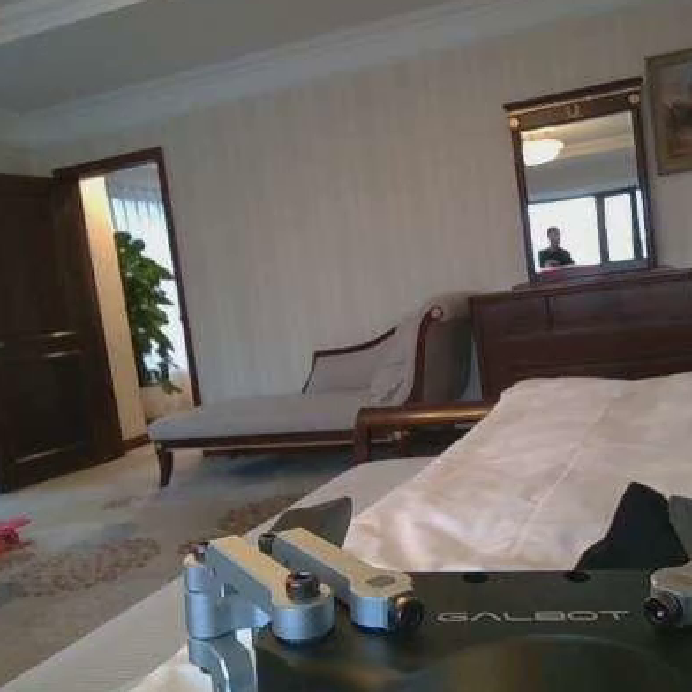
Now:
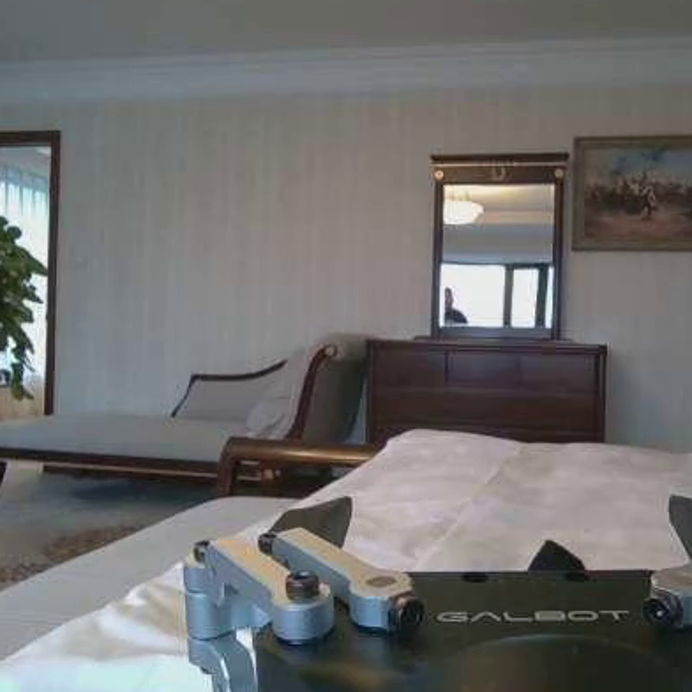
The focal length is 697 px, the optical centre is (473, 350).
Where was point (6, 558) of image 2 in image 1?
[190, 533]
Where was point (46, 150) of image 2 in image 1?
[153, 166]
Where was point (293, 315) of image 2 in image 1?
[396, 282]
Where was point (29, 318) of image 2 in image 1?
[165, 320]
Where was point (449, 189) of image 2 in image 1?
[526, 134]
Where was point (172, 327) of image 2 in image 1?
[289, 310]
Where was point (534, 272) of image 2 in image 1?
[626, 198]
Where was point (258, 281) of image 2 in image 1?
[359, 256]
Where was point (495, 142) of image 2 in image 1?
[565, 79]
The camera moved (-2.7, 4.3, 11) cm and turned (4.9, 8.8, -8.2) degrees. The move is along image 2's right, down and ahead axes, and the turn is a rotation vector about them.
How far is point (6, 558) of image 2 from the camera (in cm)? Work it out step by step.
Match in image 1: (190, 533)
Lens distortion: small
Without the rotation = (190, 533) rotated by (-4.9, -8.8, 8.2) degrees = (15, 561)
Parallax in x = 15 - 6 = 9 px, too small to triangulate
Estimated depth ≈ 258.3 cm
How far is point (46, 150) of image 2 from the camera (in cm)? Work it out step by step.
Match in image 1: (153, 166)
Lens distortion: small
Without the rotation = (153, 166) rotated by (-4.9, -8.8, 8.2) degrees = (50, 162)
Parallax in y = 162 - 150 = 12 px
Pixels from centre = 162 - 350 = -188 px
Depth = (focal length * move down - pixels from centre * move ahead) / parallax = (697 * 4.3 - (-188) * 11) / 12 = (2997.1 - (-2068)) / 12 = 5065.1 / 12 = 422.1 cm
